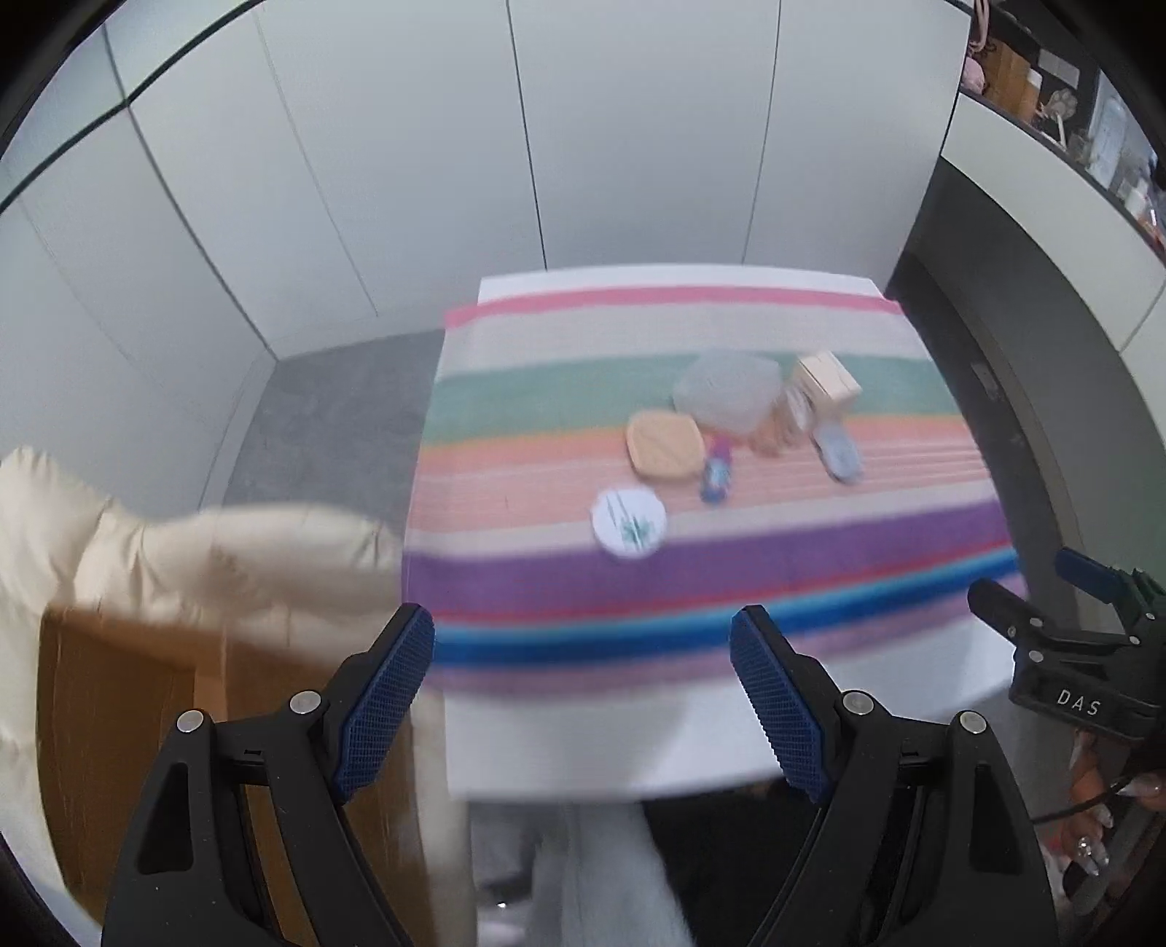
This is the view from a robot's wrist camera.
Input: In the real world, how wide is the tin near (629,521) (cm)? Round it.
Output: around 6 cm
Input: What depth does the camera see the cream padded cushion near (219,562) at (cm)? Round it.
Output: around 29 cm
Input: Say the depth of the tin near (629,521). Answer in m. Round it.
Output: around 0.33 m
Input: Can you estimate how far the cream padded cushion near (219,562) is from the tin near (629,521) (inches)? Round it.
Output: around 14 in
